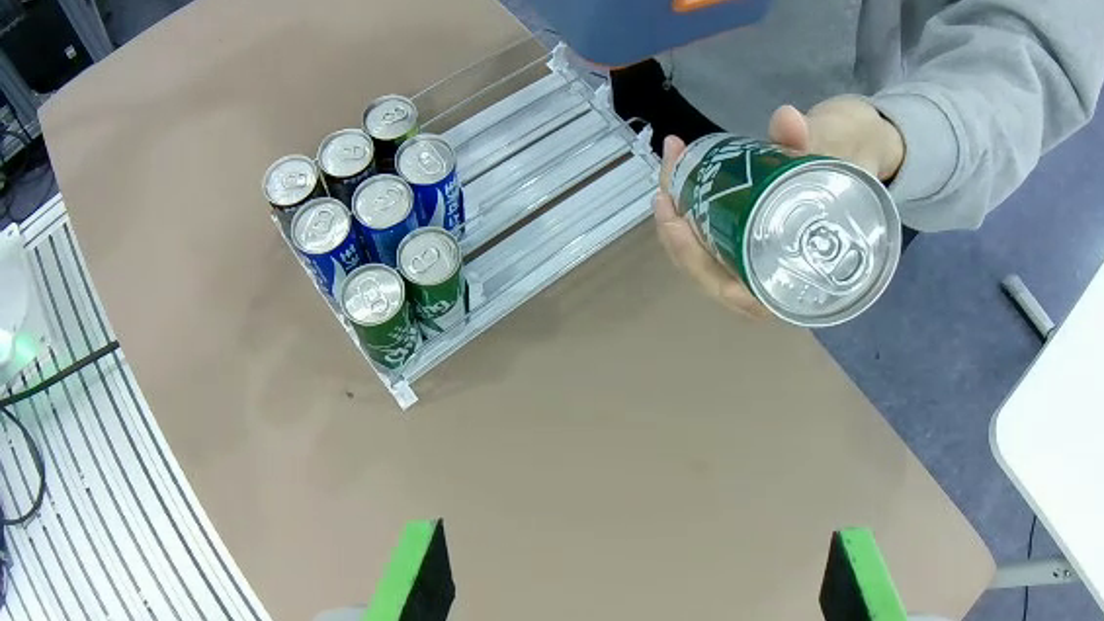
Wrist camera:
Quick check: the green can at (432, 270) wider than 2 centimetres?
Answer: Yes
So how far away from us is the green can at (432, 270) in this picture?
Answer: Measured from the camera, the green can at (432, 270) is 53.5 centimetres away.
